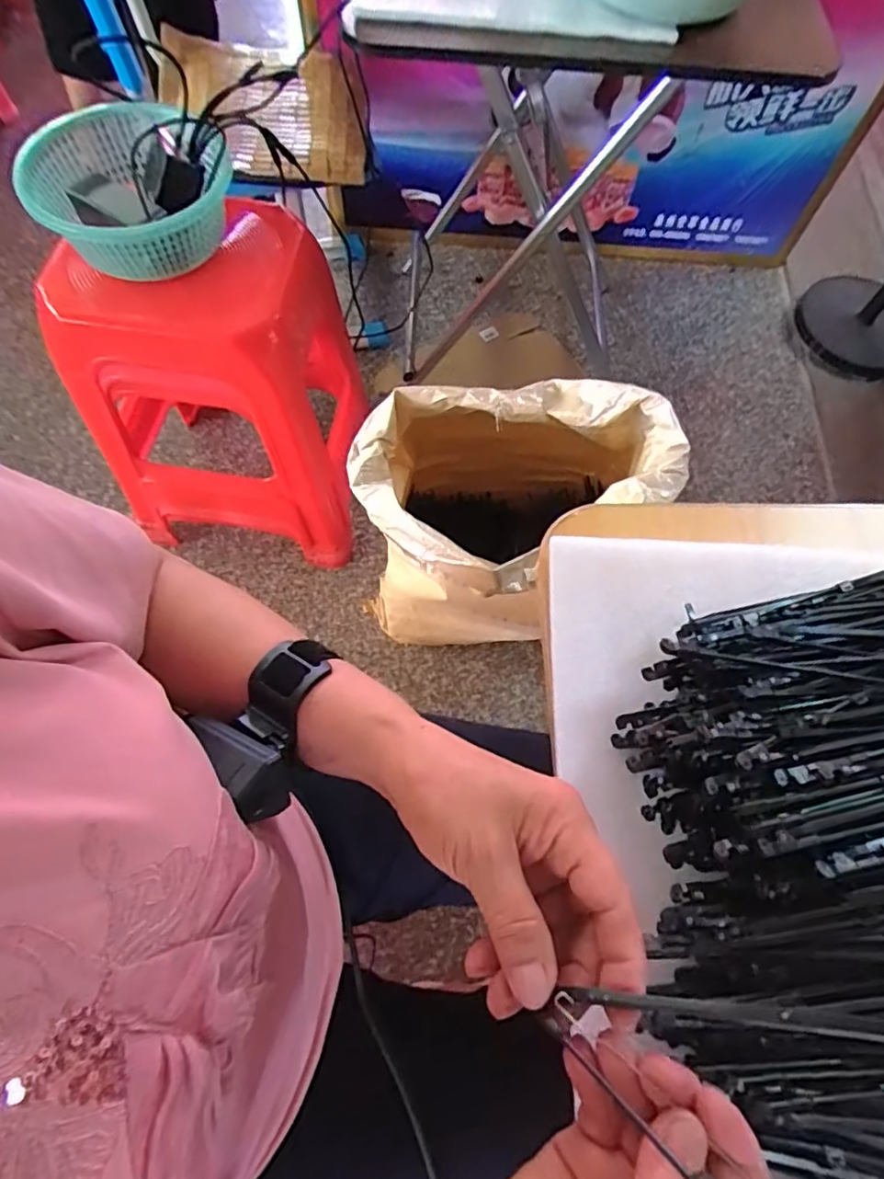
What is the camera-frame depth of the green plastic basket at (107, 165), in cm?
74.2
